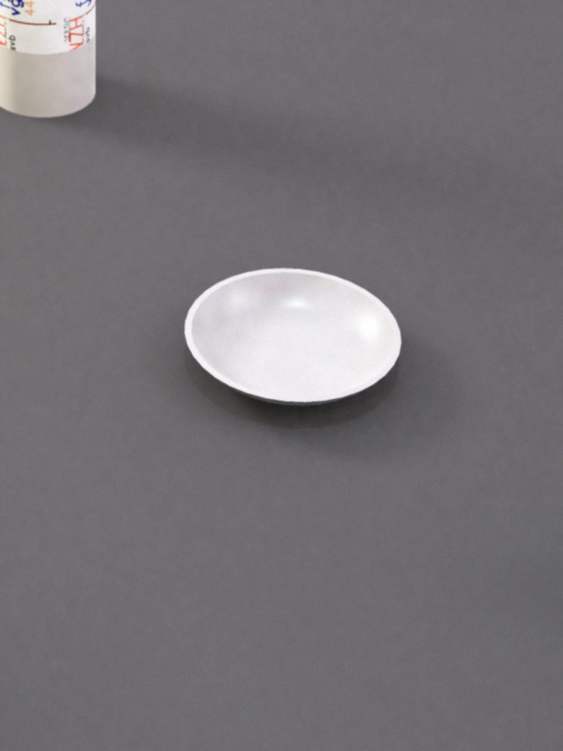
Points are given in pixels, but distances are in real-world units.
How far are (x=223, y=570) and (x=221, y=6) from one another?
0.49 m

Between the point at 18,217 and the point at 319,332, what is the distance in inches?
7.03

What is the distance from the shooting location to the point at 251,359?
80.3cm

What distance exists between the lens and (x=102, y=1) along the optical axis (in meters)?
1.08

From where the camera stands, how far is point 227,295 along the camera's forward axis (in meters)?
0.82

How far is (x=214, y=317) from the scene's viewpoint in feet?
2.67

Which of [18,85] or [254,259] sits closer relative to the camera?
[254,259]

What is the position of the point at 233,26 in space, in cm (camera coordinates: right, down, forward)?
(-3.0, -21.7, 106.5)

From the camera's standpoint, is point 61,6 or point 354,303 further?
point 61,6

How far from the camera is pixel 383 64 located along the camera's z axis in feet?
3.41

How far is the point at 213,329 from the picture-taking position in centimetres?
81.0

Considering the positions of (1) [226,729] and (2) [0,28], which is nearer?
(1) [226,729]

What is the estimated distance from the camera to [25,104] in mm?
962

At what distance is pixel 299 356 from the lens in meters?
0.81

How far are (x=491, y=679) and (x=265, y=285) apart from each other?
249 millimetres

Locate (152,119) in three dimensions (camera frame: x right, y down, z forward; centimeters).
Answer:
(-7.3, -14.5, 97.2)

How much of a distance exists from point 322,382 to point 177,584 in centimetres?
14.2
